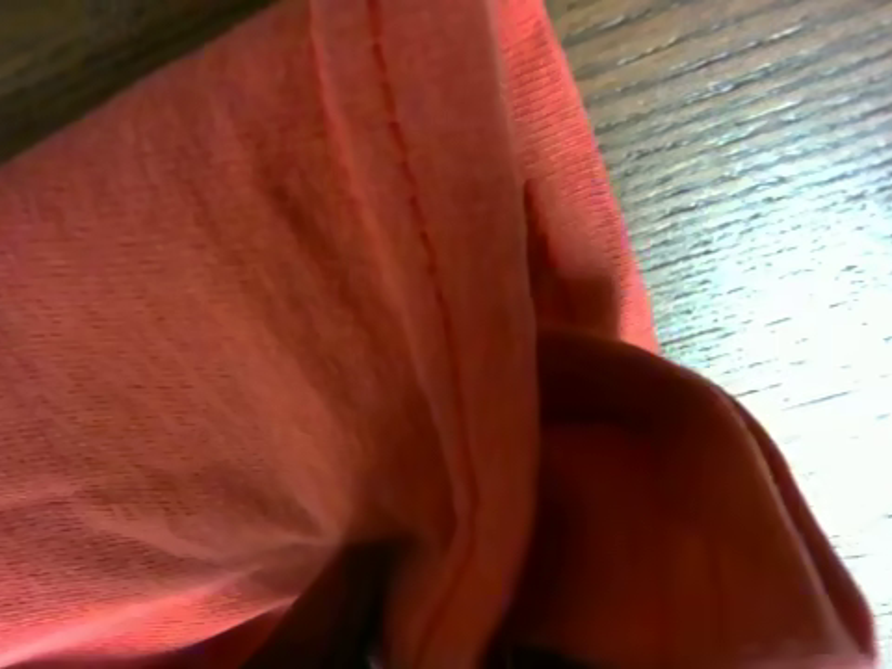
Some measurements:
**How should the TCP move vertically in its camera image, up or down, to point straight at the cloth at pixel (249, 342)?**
up

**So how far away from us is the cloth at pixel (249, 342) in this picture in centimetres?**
7.2 centimeters

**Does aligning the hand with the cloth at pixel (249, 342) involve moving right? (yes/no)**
no

